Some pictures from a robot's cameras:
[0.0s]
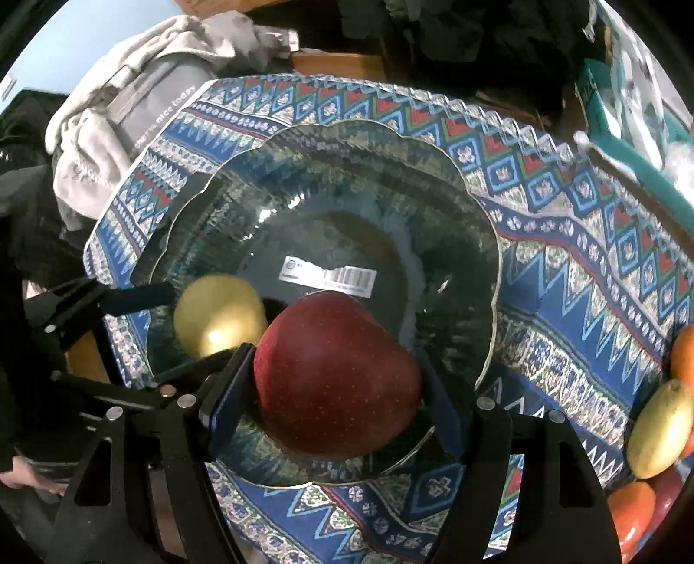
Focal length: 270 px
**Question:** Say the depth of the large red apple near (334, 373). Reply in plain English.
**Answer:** I'd say 82 millimeters.

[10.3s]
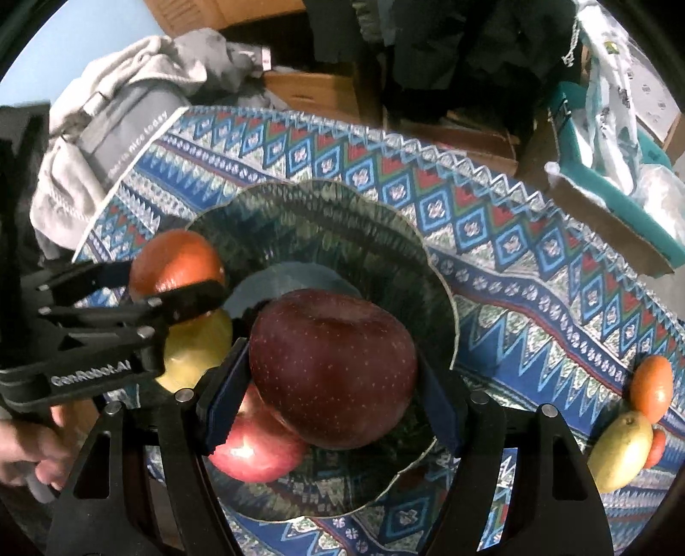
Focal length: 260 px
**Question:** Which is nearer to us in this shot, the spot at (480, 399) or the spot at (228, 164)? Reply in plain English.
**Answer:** The spot at (480, 399), I think.

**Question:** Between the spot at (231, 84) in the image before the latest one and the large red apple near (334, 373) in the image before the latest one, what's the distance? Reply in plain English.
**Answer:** approx 437 millimeters

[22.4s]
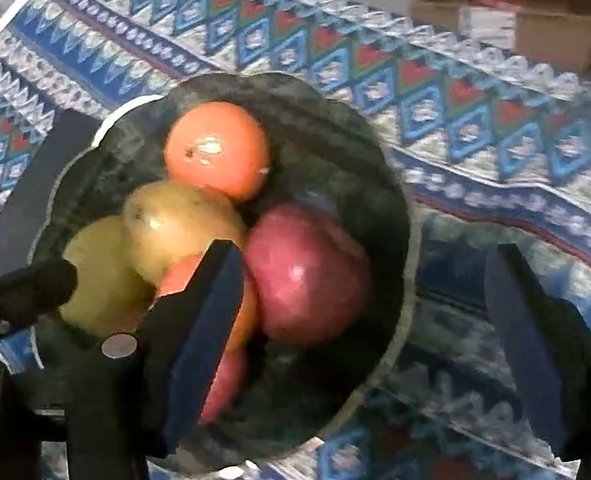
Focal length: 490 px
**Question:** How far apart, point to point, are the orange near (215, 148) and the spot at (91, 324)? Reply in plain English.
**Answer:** Approximately 130 millimeters.

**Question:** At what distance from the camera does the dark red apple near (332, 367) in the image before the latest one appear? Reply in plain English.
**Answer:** It's about 79 millimeters away.

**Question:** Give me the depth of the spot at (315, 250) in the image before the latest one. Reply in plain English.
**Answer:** Roughly 219 millimeters.

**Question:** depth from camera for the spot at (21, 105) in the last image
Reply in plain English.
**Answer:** Roughly 412 millimeters from the viewpoint.

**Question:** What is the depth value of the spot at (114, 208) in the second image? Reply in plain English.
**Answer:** Depth: 307 millimeters.

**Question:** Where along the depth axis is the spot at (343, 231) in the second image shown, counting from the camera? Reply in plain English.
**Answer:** I'd say 201 millimeters.

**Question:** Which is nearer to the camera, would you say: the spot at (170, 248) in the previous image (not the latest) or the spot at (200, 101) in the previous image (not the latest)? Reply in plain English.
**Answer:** That's the spot at (170, 248) in the previous image (not the latest).

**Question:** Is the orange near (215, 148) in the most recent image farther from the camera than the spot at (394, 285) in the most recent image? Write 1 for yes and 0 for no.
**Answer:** 1

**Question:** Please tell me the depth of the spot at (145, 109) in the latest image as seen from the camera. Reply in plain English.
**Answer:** Roughly 317 millimeters.

